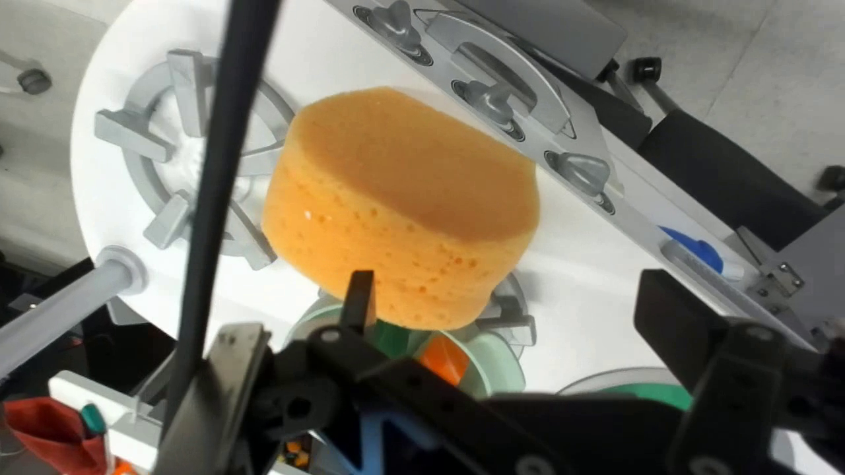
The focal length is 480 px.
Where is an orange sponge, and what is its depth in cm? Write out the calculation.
Location: (396, 198)
Endpoints: (282, 151), (514, 267)
Apparent size = √((514 - 282)² + (267 - 151)²) = 259 px
Physical size ≈ 10.9 cm
Depth = focal length · physical size / apparent size = 480 · 10.9 / 259 = 20.2 cm
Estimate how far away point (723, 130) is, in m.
1.066
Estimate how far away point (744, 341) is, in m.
0.112
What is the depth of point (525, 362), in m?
0.329
